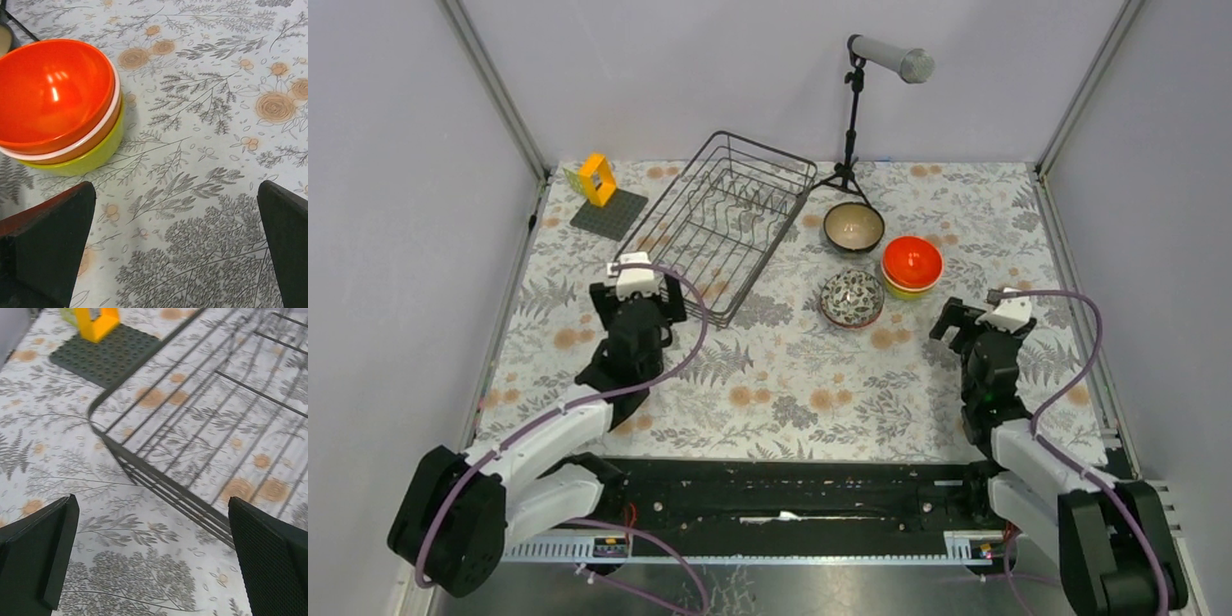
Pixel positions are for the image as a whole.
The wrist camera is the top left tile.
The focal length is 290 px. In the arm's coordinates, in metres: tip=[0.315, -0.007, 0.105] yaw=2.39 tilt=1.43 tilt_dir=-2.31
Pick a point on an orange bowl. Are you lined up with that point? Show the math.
Orange bowl: at (40, 89)
Where the gripper would land if it went straight down: (191, 239)
Error right in the picture ~ -0.127 m
Error up in the picture ~ 0.118 m
Picture right, in the arm's axes = (cos(yaw), sin(yaw)) = (cos(2.39), sin(2.39)) = (-0.731, 0.683)
Picture up, in the arm's axes = (-sin(yaw), cos(yaw)) = (-0.683, -0.731)
Move = error right * picture right + error up * picture up = -0.127 * (-0.731, 0.683) + 0.118 * (-0.683, -0.731) = (0.012, -0.173) m
Goal = tip + move = (0.315, -0.007) + (0.012, -0.173) = (0.327, -0.180) m
Distance to move = sqrt(0.012**2 + (-0.173)**2) = 0.173 m
Lined up (within 0.02 m)? 0.173 >= 0.02, so no
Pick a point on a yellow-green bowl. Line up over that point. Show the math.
Yellow-green bowl: at (93, 155)
Where the gripper would land if it went straight down: (191, 239)
Error right in the picture ~ -0.076 m
Error up in the picture ~ 0.059 m
Picture right, in the arm's axes = (cos(yaw), sin(yaw)) = (cos(2.39), sin(2.39)) = (-0.731, 0.683)
Picture up, in the arm's axes = (-sin(yaw), cos(yaw)) = (-0.683, -0.731)
Move = error right * picture right + error up * picture up = -0.076 * (-0.731, 0.683) + 0.059 * (-0.683, -0.731) = (0.015, -0.095) m
Goal = tip + move = (0.315, -0.007) + (0.015, -0.095) = (0.330, -0.102) m
Distance to move = sqrt(0.015**2 + (-0.095)**2) = 0.096 m
Lined up before moving (within 0.02 m)? 0.096 >= 0.02, so no
